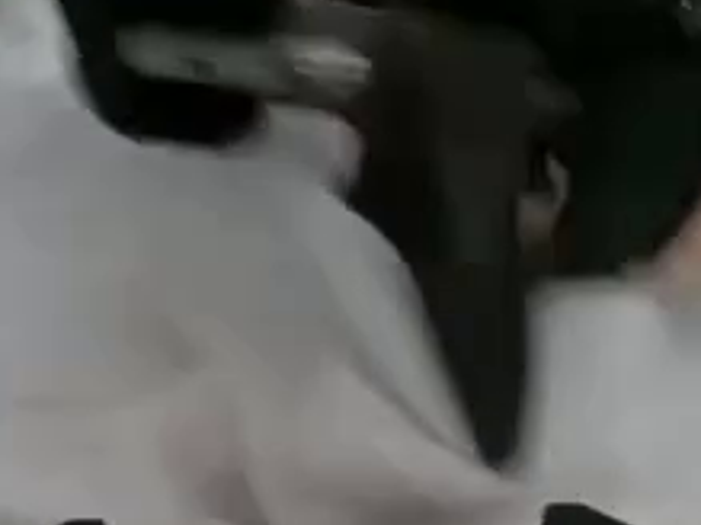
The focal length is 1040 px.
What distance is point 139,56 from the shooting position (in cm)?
21.1

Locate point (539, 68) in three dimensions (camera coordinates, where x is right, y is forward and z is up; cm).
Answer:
(3.5, 21.0, 3.6)

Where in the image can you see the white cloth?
(283,472)

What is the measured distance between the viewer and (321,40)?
0.216 m

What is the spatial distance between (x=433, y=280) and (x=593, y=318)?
1.18 inches

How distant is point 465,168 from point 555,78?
0.100 feet

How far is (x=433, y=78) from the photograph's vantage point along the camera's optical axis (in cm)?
19.9

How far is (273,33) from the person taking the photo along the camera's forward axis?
21.4cm

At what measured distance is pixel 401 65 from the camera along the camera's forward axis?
20.3cm

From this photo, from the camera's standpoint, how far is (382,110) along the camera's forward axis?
20.6 cm

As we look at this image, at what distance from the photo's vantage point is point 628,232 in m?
0.201

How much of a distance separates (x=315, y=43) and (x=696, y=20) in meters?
0.075

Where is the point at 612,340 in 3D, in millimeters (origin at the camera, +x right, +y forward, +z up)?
(48, 199, -15)

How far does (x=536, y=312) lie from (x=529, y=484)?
3.2 cm

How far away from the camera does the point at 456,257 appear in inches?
7.71
